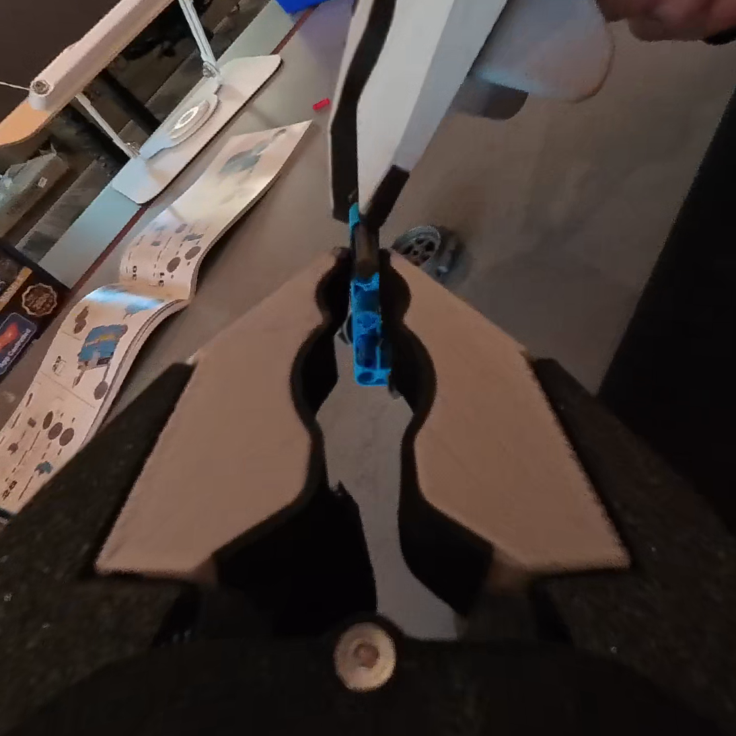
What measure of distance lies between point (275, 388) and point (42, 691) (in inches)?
1.82

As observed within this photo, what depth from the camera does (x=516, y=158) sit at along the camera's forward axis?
27.6 centimetres

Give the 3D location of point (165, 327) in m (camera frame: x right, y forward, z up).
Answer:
(-0.145, 0.386, 0.032)

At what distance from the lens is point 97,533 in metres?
0.070

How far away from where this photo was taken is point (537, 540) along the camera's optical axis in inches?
2.72

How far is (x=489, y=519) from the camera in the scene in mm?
71

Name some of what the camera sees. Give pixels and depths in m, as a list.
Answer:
- grey table [574, 212]: 0.235 m
- small blue beam [367, 324]: 0.134 m
- grey toothed wheel [426, 247]: 0.263 m
- black pin [363, 244]: 0.129 m

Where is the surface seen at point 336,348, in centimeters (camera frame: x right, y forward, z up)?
(-1.6, 27.4, 1.2)

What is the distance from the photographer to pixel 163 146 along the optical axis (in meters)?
0.600

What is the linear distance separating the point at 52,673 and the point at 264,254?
0.329 meters

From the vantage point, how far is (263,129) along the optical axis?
19.13 inches

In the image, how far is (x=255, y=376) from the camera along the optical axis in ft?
0.302

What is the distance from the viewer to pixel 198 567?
66 millimetres
